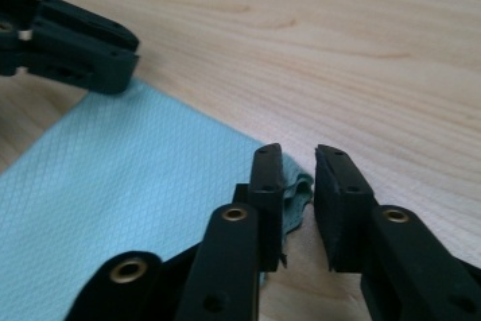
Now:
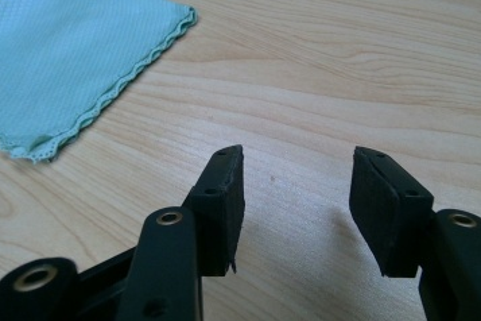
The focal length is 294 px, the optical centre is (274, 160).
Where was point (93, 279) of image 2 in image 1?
on the gripper
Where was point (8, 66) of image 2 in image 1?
[51, 261]
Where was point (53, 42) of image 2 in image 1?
[108, 212]
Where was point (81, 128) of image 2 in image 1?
out of view
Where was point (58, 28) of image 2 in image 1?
[115, 182]
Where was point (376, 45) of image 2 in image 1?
out of view
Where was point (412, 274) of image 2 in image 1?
on the gripper
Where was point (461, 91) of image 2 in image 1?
out of view
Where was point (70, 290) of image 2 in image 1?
on the gripper
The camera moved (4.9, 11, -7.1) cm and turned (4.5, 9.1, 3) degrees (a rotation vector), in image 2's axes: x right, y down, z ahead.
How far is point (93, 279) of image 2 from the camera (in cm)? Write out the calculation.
Match in image 1: it moves with the camera, so can't triangulate
Depth ≈ 6.2 cm
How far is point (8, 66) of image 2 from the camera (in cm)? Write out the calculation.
Match in image 1: (51, 261)
Lens distortion: small
Without the rotation = (51, 261) rotated by (-4.5, -9.1, -3) degrees = (-36, 321)
Disparity in y = 321 − 66 = 255 px
Pixels from centre = 321 − 160 = 161 px
Depth = (focal length × move down − pixels from centre × move ahead) / disparity = (294 × 11 − 161 × (-7.1)) / 255 = (3234 − (-1143.1)) / 255 = 4377.1 / 255 = 17.2 cm
